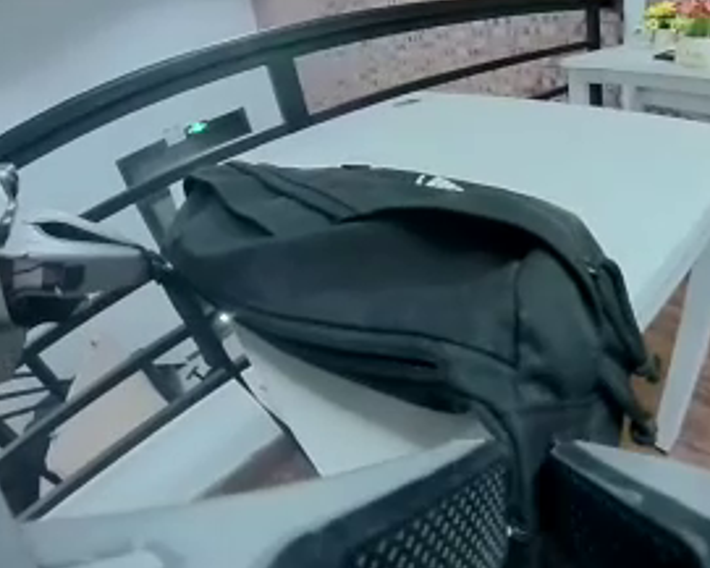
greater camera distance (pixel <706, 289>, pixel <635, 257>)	pixel <706, 289>
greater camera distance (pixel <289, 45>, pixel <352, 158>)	pixel <289, 45>
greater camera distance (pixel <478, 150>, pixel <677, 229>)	pixel <478, 150>
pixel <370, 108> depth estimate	87.8 centimetres
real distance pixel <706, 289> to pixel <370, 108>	78.4 centimetres
